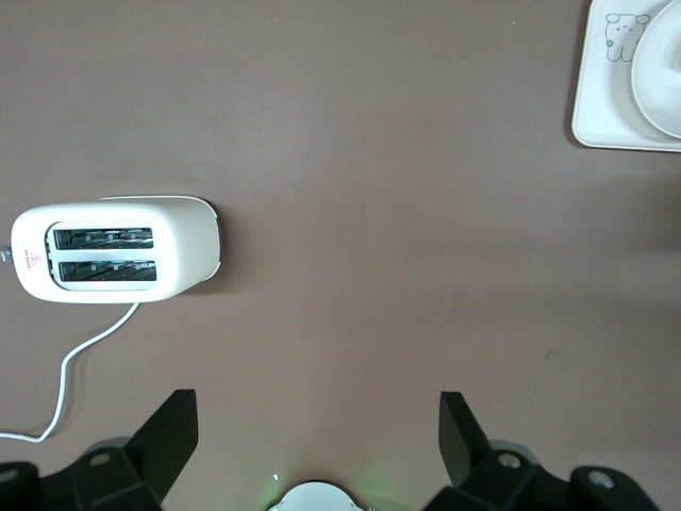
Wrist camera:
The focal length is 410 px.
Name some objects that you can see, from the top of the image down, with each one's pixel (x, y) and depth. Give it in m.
1. white tray: [607, 114], 0.603 m
2. white toaster: [151, 248], 0.522 m

